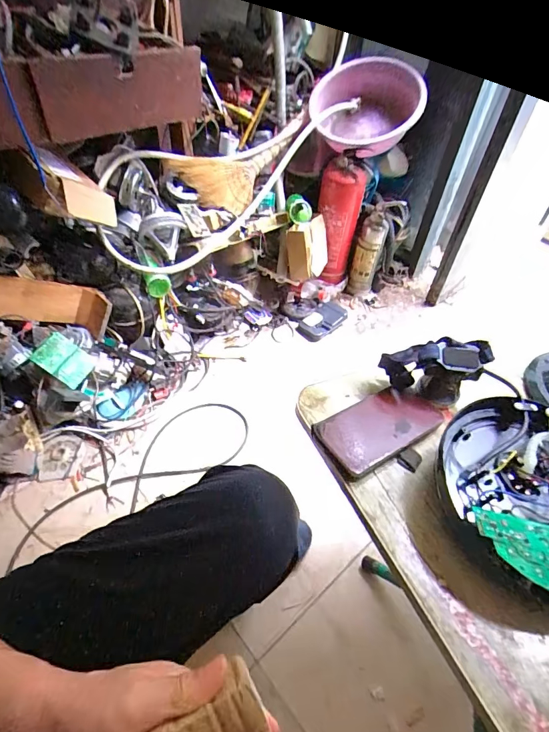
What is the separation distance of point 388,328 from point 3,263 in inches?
46.27

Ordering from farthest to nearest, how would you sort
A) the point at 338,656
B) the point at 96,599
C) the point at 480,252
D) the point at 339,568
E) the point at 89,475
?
the point at 480,252 → the point at 89,475 → the point at 339,568 → the point at 338,656 → the point at 96,599

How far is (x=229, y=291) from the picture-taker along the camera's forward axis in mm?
1269

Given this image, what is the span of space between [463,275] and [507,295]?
1.082 feet

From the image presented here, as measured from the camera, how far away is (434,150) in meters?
1.314

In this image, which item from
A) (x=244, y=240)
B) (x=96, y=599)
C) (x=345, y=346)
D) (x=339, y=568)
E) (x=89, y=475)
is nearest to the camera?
(x=96, y=599)

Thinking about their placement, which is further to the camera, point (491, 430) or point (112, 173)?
point (112, 173)

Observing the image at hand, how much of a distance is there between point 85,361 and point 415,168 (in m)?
1.251

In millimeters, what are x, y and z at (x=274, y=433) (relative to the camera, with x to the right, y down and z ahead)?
(1, 191, 1103)

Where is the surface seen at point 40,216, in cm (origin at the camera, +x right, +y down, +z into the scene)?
(-57.4, -36.8, 95.8)

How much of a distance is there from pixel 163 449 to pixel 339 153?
1020 millimetres

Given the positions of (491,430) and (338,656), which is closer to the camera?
(491,430)

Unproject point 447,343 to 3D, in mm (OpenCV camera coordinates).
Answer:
(221, -29, 501)

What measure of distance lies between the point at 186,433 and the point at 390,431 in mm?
675

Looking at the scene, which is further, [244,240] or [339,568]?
[244,240]

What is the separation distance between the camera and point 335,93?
1.274m

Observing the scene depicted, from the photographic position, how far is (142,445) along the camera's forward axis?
0.998 metres

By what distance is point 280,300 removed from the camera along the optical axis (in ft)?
4.527

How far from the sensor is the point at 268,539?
1.284 ft

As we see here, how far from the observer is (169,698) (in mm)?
257

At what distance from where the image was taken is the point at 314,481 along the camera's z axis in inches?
39.33

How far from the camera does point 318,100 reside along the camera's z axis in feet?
4.116

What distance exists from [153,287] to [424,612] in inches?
38.93
